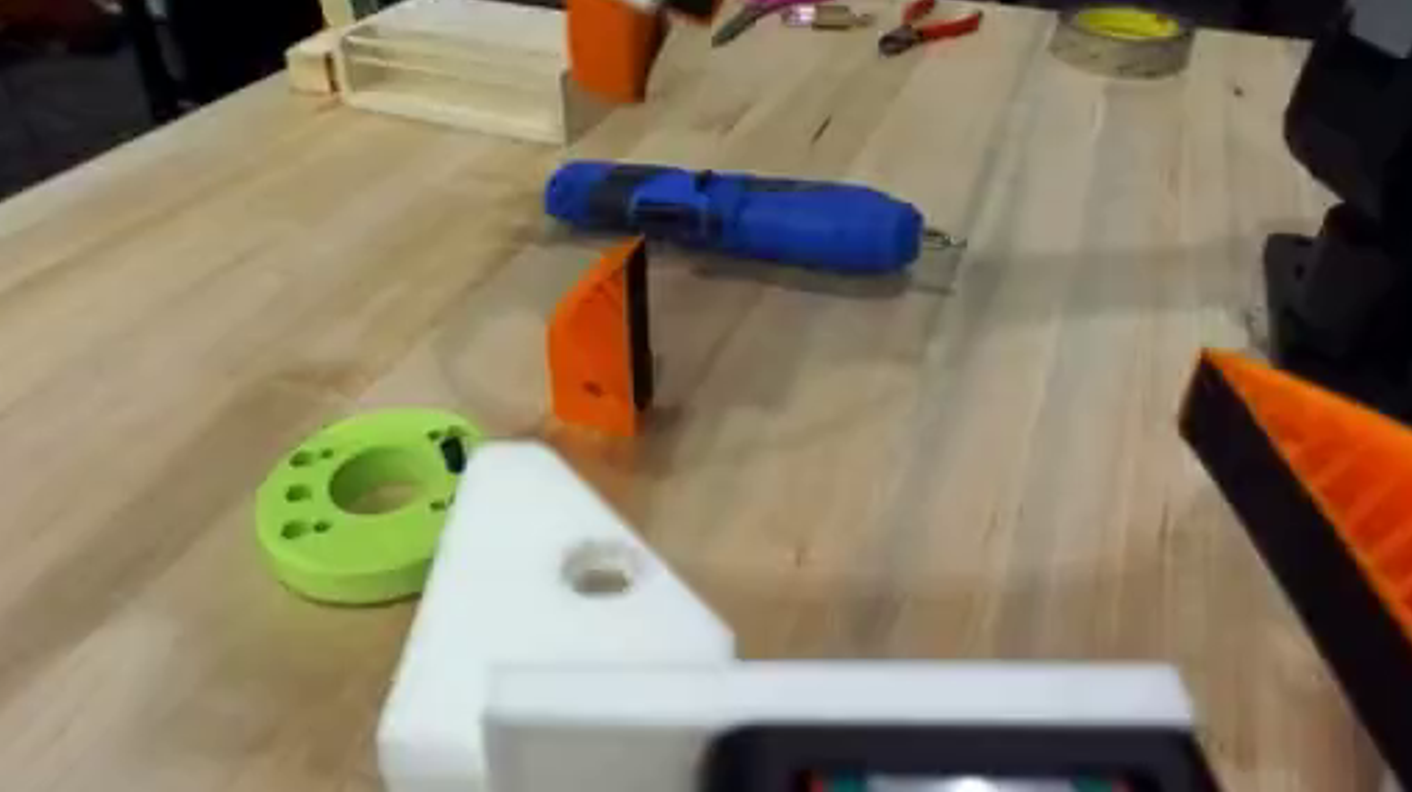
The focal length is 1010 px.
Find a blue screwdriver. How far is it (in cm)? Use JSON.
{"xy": [810, 223], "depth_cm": 51.4}
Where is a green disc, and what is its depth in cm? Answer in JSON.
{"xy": [359, 490], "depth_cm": 38.8}
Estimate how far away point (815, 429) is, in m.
0.432
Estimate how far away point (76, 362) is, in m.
0.467
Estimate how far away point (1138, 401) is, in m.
0.450
